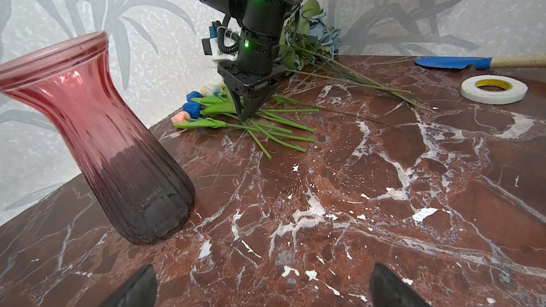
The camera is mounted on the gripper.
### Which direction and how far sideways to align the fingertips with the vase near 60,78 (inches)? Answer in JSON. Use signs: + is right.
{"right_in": -6.2}

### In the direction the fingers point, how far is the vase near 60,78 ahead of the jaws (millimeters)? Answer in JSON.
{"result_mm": 125}

